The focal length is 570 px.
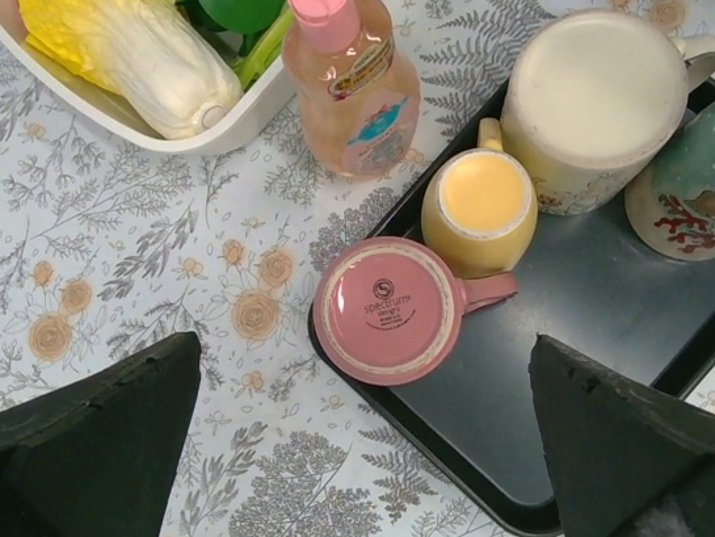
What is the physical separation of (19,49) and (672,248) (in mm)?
507

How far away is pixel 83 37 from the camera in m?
0.422

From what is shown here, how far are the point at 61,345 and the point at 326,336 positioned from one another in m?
0.278

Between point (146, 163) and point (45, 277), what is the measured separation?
13.2 centimetres

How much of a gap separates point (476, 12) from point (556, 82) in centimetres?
16.9

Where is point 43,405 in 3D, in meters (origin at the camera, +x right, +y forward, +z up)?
(-0.053, 0.095, -0.023)

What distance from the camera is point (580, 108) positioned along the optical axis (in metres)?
0.328

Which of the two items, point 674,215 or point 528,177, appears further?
point 674,215

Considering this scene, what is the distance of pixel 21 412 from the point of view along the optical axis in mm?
92

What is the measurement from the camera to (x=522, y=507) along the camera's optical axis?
0.398m

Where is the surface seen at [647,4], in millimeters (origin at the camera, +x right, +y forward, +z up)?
(232, 444, 211)

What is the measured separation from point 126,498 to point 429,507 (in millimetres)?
348

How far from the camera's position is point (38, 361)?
0.479 meters

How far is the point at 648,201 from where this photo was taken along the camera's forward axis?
379 mm

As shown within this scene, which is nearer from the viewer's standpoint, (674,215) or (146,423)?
(146,423)

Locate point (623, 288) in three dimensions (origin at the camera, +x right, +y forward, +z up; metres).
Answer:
(0.198, 0.413, -0.015)

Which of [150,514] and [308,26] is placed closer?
[150,514]

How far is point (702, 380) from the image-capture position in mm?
373

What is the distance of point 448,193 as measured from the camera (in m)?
0.339

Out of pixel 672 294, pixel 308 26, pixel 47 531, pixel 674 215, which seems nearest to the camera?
pixel 47 531

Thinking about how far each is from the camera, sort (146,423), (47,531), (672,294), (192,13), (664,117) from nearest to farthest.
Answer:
(47,531)
(146,423)
(664,117)
(672,294)
(192,13)

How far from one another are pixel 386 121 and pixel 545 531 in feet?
0.970

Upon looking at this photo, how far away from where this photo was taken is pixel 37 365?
1.568ft
